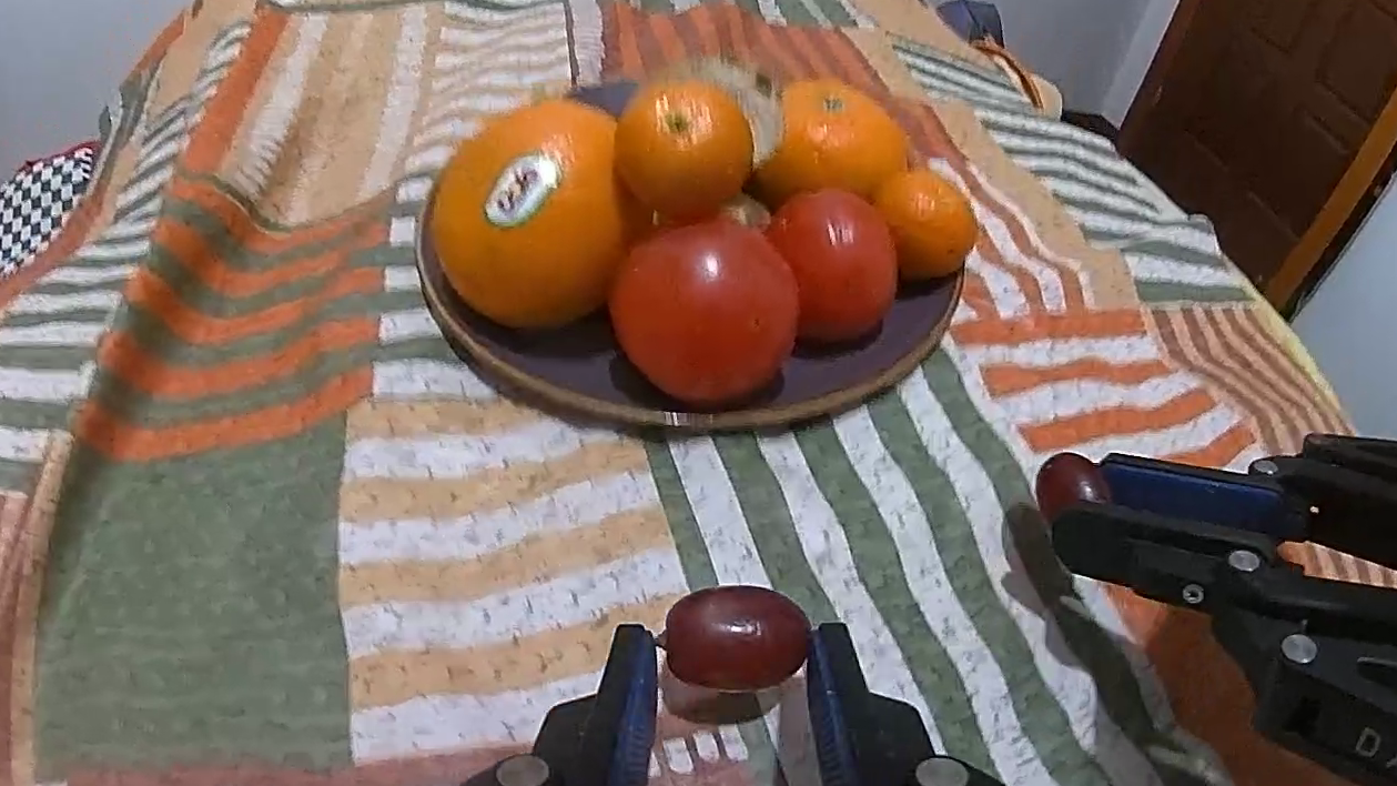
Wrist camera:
Prompt: What's the grasp width for the tomato at (700, 299) (centimetres)? Reply in plain English.
Response: My estimate is 4.7 cm.

Prompt: how far between the tomato at (700, 299) and the sticker at (522, 189)
(Unit: centimetres) Reply in plain English.
Response: The distance is about 5.4 cm.

